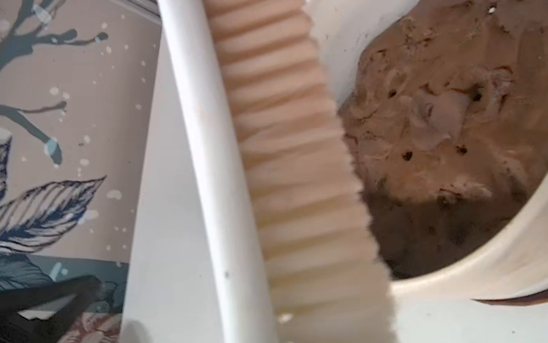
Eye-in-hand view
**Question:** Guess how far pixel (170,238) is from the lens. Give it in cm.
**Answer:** 70.0 cm

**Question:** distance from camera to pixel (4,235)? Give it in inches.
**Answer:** 28.0 in

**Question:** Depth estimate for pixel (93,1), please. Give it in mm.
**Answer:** 833 mm

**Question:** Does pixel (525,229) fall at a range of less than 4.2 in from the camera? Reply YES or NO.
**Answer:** NO

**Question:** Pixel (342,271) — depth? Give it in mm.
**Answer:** 85 mm

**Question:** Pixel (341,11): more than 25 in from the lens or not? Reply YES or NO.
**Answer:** NO

